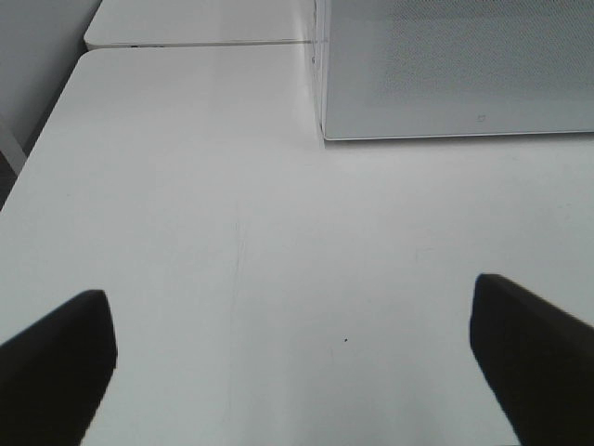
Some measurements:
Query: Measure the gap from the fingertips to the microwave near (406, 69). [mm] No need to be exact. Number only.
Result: 398
